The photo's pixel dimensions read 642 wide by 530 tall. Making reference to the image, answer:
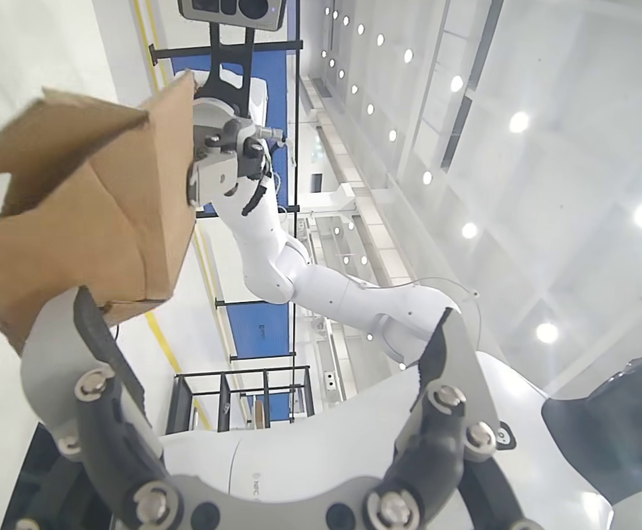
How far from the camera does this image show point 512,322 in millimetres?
4691

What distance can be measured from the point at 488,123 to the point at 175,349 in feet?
16.23

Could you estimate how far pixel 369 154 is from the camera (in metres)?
6.91

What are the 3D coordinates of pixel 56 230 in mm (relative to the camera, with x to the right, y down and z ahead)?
(-79, -11, 85)

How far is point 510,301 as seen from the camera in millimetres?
4708

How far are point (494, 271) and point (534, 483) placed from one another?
5.12m

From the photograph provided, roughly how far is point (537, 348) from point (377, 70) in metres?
5.64

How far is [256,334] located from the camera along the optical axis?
4.53 m

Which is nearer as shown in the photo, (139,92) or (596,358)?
(139,92)

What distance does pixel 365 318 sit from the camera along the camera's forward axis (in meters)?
0.60

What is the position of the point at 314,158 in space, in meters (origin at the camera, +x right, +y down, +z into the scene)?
(-0.145, -2.246, 6.992)

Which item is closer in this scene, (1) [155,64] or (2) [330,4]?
(1) [155,64]

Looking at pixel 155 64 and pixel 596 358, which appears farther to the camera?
pixel 596 358

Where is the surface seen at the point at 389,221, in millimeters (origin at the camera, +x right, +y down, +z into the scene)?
(1351, -859, 6654)

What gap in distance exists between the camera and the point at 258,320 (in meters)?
4.43

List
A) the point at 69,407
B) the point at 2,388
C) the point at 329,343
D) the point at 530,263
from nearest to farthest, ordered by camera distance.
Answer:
1. the point at 69,407
2. the point at 2,388
3. the point at 530,263
4. the point at 329,343

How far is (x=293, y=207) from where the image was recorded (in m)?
3.52

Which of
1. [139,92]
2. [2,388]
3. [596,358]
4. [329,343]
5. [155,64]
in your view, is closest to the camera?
[2,388]

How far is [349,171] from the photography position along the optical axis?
7064 mm

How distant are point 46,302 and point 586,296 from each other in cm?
497.1

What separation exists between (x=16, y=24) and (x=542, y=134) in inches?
199.10

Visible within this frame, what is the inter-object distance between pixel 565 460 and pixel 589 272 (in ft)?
14.72

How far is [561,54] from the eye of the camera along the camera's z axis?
3845 millimetres
